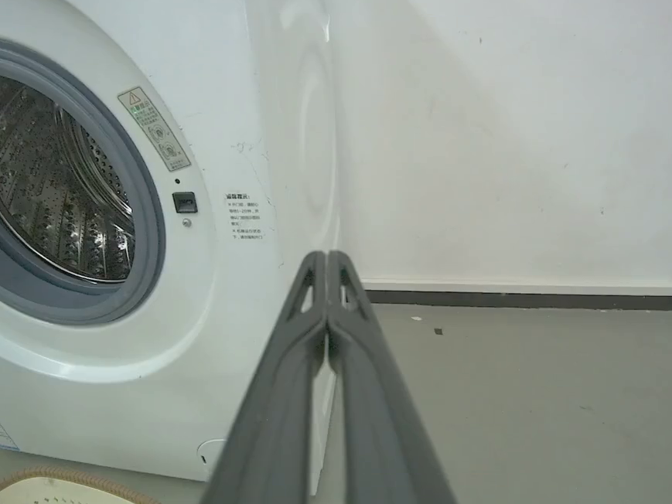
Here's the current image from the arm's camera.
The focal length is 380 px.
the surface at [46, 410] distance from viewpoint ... 56 cm
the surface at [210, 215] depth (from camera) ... 38 cm
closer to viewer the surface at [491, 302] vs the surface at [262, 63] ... the surface at [262, 63]
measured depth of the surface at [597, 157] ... 78 cm
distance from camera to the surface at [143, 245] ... 40 cm
